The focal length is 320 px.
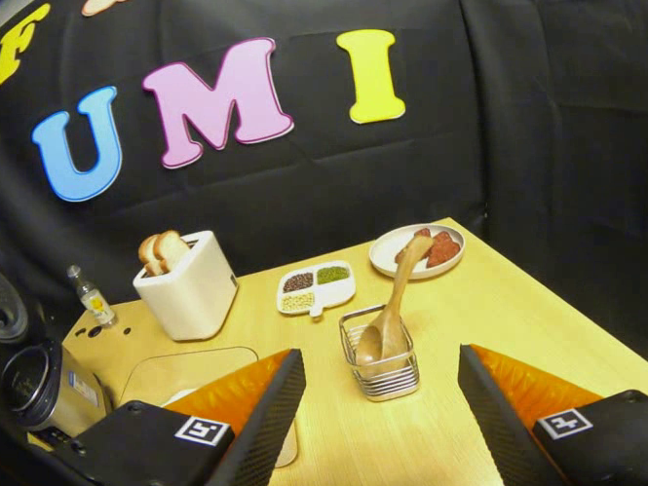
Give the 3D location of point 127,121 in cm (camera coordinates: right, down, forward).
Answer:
(-51.2, -31.9, 60.7)

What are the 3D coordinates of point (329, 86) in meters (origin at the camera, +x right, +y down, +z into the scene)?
(0.001, -0.470, 0.734)

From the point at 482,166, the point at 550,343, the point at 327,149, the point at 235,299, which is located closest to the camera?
the point at 550,343

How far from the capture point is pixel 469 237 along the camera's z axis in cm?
65.1

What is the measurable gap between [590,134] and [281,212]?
0.894 metres

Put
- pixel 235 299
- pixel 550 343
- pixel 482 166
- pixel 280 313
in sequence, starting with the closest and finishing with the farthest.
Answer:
pixel 550 343 → pixel 280 313 → pixel 235 299 → pixel 482 166

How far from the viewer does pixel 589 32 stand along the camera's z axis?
39.8 centimetres

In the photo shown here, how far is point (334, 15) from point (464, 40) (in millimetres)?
459

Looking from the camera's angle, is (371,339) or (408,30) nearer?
(371,339)

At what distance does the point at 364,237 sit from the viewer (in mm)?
911

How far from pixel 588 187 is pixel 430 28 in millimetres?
747

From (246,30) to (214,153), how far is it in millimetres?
379

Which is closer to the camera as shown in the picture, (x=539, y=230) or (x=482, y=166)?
(x=539, y=230)

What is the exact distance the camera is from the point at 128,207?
2.274 feet

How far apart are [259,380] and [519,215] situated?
1019mm

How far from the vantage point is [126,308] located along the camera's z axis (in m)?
0.737

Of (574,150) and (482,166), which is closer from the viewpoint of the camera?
(574,150)

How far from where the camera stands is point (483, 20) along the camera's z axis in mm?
665

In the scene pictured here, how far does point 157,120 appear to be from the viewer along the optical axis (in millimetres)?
636

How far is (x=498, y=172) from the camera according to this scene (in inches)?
34.95

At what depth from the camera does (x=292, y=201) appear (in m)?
0.819

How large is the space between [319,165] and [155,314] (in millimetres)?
574

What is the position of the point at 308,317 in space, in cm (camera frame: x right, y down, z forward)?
(-3.1, 15.2, 55.1)
